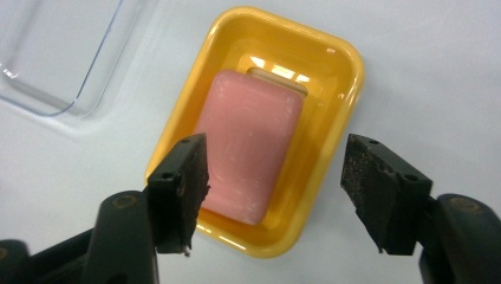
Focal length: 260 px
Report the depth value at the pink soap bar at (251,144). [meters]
Roughly 0.136 m
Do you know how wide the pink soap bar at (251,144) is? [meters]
Roughly 0.050 m
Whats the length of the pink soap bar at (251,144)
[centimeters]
Roughly 9.5 cm
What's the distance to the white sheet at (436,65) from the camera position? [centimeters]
Roughly 17.1 cm
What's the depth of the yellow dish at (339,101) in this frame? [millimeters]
Roughly 145 mm
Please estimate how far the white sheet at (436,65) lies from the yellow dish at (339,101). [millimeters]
Roughly 83 mm
